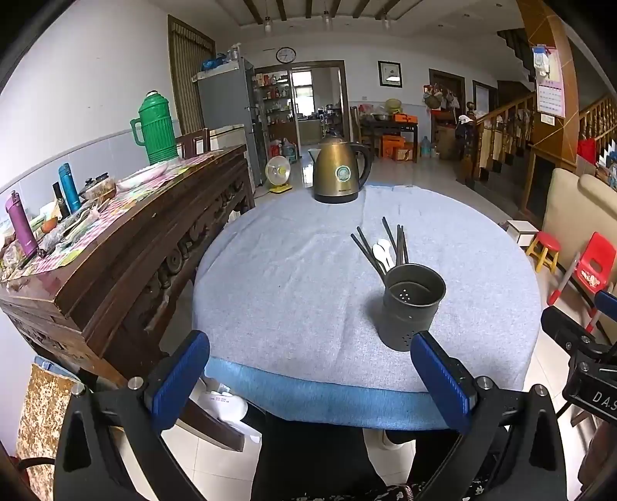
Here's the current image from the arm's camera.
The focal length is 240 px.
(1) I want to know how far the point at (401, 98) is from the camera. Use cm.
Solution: 368.9 cm
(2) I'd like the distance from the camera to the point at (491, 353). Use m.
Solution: 0.263 m
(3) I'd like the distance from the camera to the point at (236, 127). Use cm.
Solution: 201.6 cm
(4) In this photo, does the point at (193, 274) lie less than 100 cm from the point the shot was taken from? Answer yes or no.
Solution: yes
